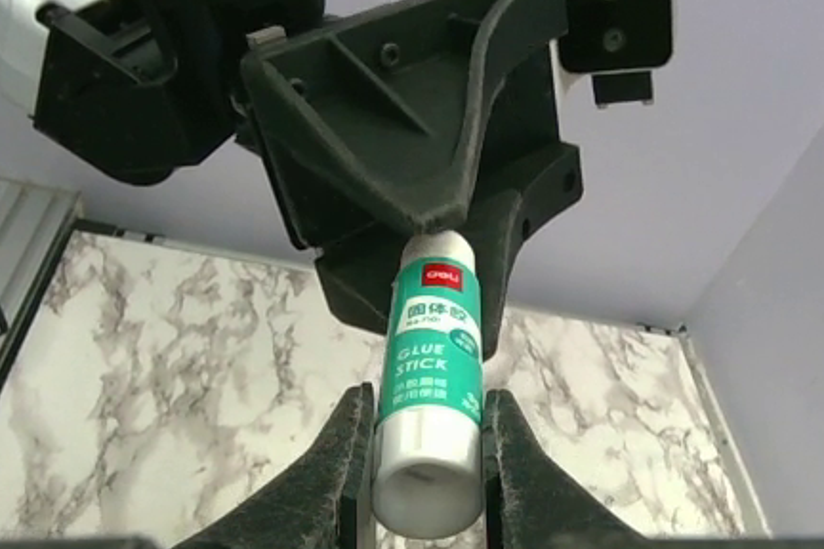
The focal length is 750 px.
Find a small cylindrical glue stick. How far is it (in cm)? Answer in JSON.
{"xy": [426, 437], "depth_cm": 11.7}
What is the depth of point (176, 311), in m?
0.728
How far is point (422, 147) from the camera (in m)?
0.174
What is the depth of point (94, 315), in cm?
69.4
